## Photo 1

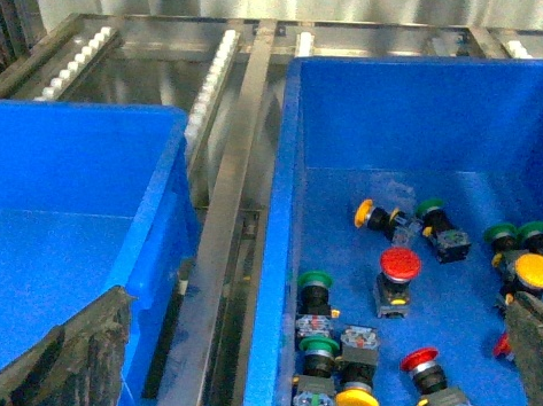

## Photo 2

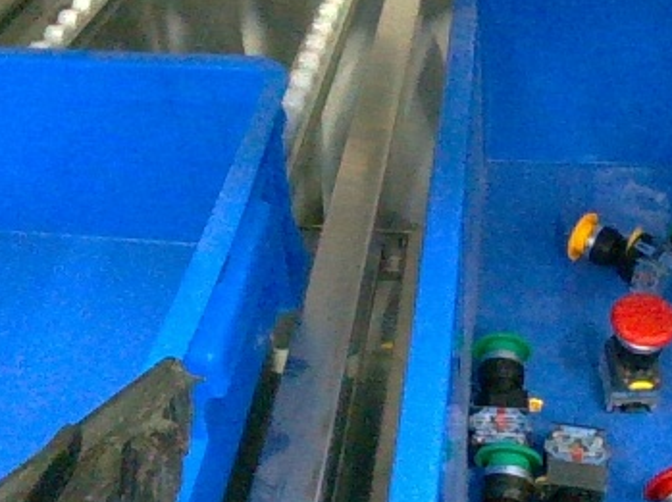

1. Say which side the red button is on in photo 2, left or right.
right
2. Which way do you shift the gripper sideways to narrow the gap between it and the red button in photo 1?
right
